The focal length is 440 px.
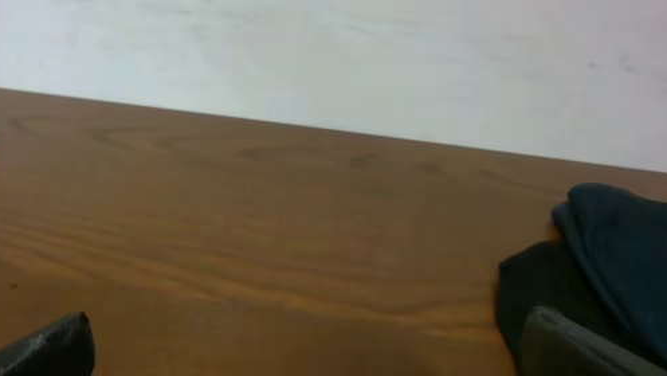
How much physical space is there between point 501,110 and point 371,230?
281 mm

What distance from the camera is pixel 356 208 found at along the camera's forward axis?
45.2cm

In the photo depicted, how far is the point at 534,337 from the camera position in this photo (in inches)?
3.69

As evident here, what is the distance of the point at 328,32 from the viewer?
1.788 ft

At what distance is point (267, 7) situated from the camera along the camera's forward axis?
0.533 meters

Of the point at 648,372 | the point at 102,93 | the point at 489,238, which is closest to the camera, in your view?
the point at 648,372

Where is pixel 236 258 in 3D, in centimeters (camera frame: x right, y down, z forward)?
(-8.2, 6.0, 36.5)

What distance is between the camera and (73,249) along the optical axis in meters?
0.349

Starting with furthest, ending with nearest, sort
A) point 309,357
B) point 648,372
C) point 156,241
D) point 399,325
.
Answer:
point 156,241, point 399,325, point 309,357, point 648,372

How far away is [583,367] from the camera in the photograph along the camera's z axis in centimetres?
7.8

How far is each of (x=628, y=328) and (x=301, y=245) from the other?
246 millimetres

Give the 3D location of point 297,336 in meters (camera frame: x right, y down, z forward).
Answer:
(-0.026, 0.104, 0.305)

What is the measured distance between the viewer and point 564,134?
1.944ft

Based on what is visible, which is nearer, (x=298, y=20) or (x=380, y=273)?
(x=380, y=273)

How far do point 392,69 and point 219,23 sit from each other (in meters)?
0.229

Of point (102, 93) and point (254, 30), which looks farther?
point (102, 93)

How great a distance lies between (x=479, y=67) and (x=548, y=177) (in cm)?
16.2

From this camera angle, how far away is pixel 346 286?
13.91 inches

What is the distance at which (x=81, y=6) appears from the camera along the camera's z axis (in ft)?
1.796

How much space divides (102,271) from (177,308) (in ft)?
0.244

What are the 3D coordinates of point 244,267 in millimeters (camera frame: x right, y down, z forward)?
(-74, 66, 357)

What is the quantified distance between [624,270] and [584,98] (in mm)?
300

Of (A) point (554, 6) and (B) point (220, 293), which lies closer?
(B) point (220, 293)
